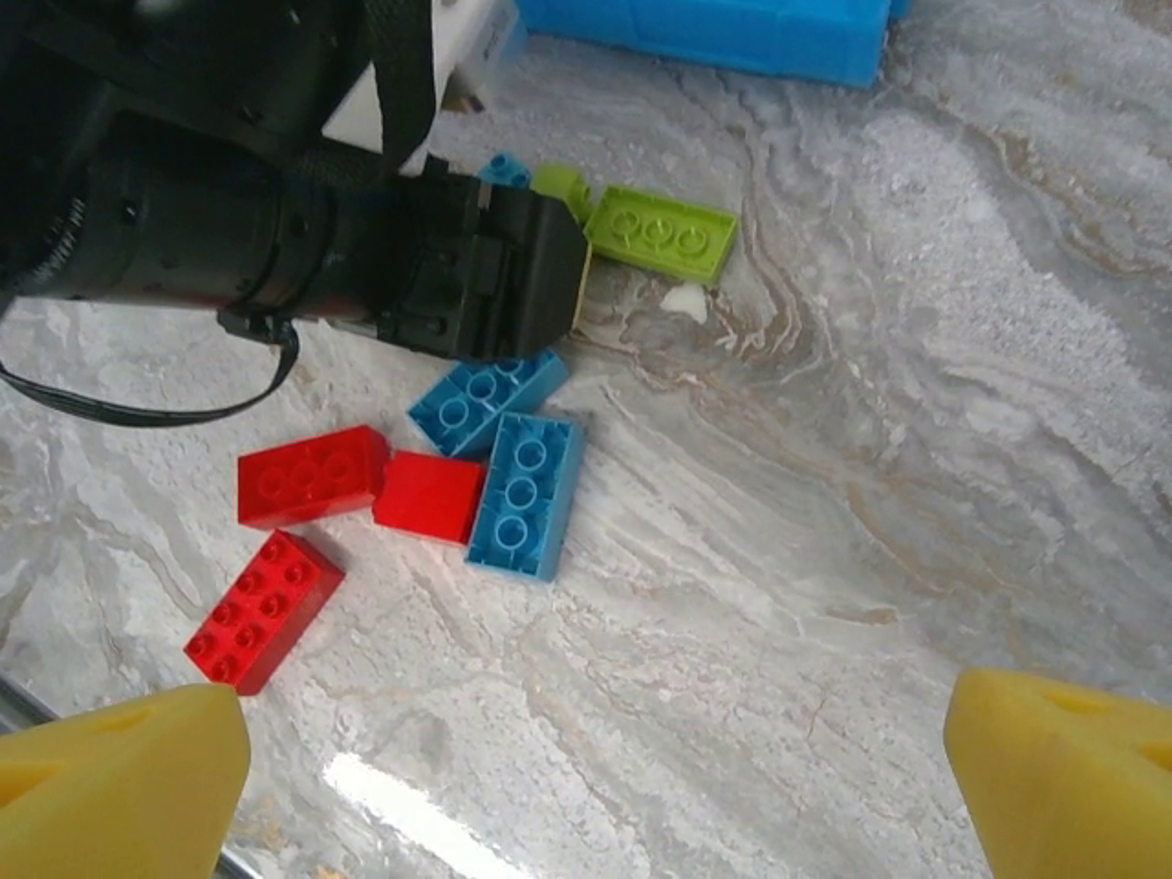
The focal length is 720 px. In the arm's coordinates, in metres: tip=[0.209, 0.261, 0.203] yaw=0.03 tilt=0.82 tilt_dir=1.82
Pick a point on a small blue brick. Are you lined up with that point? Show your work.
Small blue brick: at (519, 531)
Where the gripper would land, going straight down: (717, 705)
Offset right in the picture ~ -0.071 m
Offset up in the picture ~ 0.067 m
Picture right, in the arm's axes = (cos(yaw), sin(yaw)) = (cos(0.03), sin(0.03)) = (1.000, 0.030)
Picture up, in the arm's axes = (-sin(yaw), cos(yaw)) = (-0.030, 1.000)
Move = offset right * picture right + offset up * picture up = -0.071 * (1.000, 0.030) + 0.067 * (-0.030, 1.000) = (-0.073, 0.065) m
Goal = tip + move = (0.209, 0.261) + (-0.073, 0.065) = (0.136, 0.326) m
Length of the move = sqrt((-0.073)**2 + 0.065**2) = 0.098 m
Lined up (within 0.02 m)? 0.098 >= 0.02, so no
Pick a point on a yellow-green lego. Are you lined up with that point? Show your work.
Yellow-green lego: at (656, 233)
Where the gripper would land, going straight down: (717, 705)
Offset right in the picture ~ -0.009 m
Offset up in the picture ~ 0.199 m
Picture right, in the arm's axes = (cos(yaw), sin(yaw)) = (cos(0.03), sin(0.03)) = (1.000, 0.030)
Picture up, in the arm's axes = (-sin(yaw), cos(yaw)) = (-0.030, 1.000)
Move = offset right * picture right + offset up * picture up = -0.009 * (1.000, 0.030) + 0.199 * (-0.030, 1.000) = (-0.015, 0.199) m
Goal = tip + move = (0.209, 0.261) + (-0.015, 0.199) = (0.194, 0.460) m
Length of the move = sqrt((-0.015)**2 + 0.199**2) = 0.200 m
Lined up (within 0.02 m)? 0.200 >= 0.02, so no
